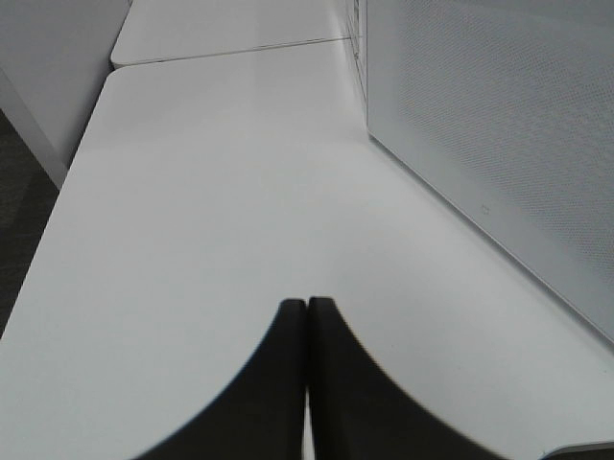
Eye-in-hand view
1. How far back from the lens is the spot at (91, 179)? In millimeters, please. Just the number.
557
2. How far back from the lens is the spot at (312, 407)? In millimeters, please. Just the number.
104
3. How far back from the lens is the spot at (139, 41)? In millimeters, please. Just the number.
773
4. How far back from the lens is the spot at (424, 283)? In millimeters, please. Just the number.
415
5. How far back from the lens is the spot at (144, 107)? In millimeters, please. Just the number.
647
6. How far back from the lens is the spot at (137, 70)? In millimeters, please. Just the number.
715
